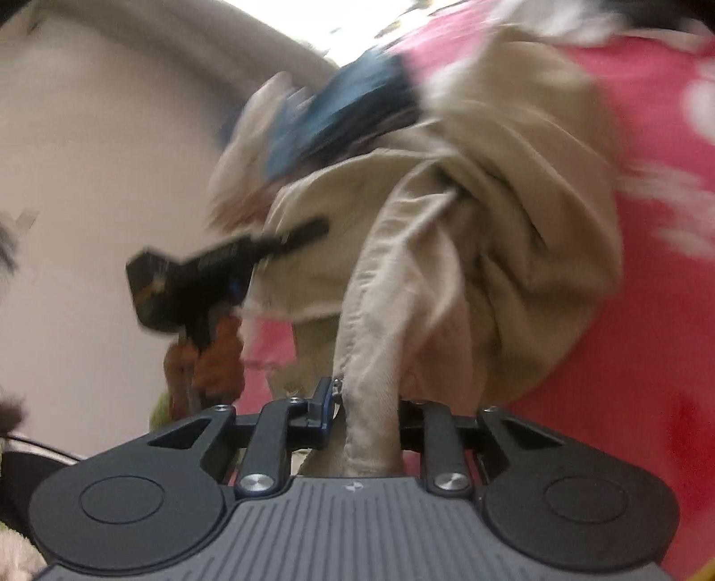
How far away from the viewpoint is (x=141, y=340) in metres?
1.119

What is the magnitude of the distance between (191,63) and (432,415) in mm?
2062

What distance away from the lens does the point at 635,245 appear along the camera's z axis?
0.567 feet

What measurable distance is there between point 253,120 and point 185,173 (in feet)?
3.736

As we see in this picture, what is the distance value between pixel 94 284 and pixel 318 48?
161.5 centimetres

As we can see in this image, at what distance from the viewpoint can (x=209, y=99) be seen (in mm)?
1540

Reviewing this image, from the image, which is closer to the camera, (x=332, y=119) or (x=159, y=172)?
(x=332, y=119)

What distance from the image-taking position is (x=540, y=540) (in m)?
0.040

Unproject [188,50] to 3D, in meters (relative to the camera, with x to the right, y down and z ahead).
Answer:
(-0.929, -1.400, 1.209)

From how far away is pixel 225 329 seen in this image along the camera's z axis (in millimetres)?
314

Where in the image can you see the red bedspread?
(647, 313)

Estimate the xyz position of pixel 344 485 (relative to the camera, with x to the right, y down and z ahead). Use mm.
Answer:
(-3, 36, 60)

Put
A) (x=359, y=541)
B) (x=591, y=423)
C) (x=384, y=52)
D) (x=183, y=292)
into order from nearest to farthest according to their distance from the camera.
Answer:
(x=359, y=541) < (x=591, y=423) < (x=183, y=292) < (x=384, y=52)

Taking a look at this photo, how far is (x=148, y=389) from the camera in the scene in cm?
108.5

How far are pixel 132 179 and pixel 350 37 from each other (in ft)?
5.473

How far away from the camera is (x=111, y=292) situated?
3.516 feet

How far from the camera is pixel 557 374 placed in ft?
0.650

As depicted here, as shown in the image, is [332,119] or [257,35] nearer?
[332,119]
